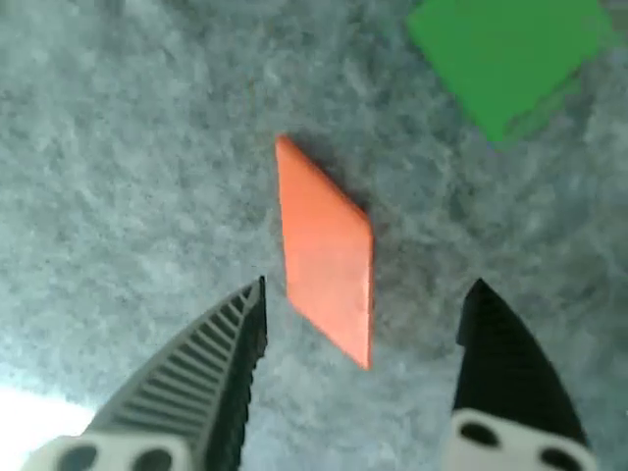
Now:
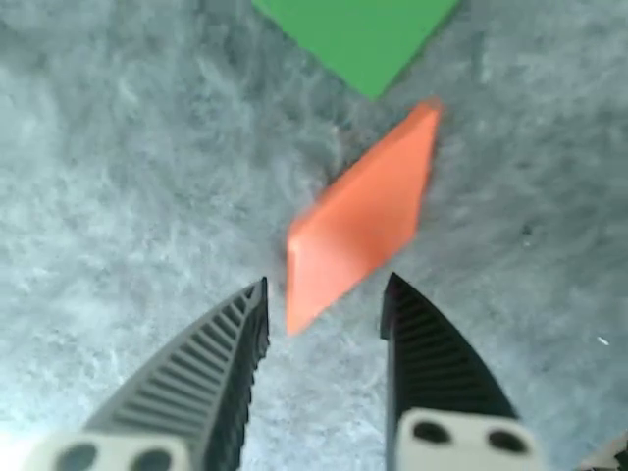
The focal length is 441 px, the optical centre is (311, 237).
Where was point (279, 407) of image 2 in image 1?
[296, 389]
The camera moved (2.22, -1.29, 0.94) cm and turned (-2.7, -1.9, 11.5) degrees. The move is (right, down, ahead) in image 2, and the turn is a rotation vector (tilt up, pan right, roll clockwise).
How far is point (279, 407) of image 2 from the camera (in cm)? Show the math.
Same point in image 1: (296, 389)
Lens distortion: small
With the camera's turn undone = (296, 389) rotated by (2.7, 1.9, -11.5) degrees = (339, 365)
Shift in x = 339 - 279 = 60 px
Pixels from centre = 339 - 311 = 28 px
Depth = (focal length * move right - pixels from centre * move ahead) / shift = (441 * 2.22 - 28 * 0.94) / 60 = (979.02 - 26.32) / 60 = 952.7 / 60 = 15.9 cm
